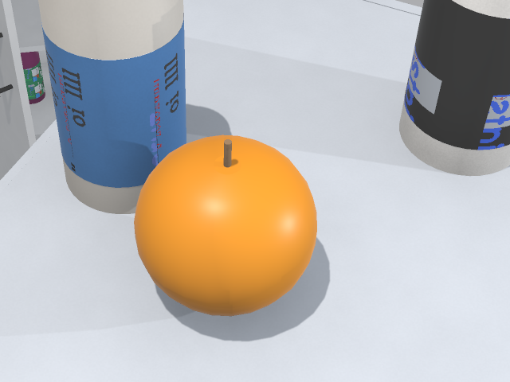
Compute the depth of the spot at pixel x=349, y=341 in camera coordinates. 12.8 inches
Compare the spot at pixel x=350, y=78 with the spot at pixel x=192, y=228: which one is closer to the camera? the spot at pixel x=192, y=228
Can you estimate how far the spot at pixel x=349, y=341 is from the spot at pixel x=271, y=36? 7.0 inches
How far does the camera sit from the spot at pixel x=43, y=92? 88.6 inches
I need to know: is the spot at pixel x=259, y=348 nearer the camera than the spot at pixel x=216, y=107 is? yes
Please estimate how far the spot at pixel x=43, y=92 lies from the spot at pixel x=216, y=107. 75.5 inches
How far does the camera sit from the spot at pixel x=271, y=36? 17.6 inches
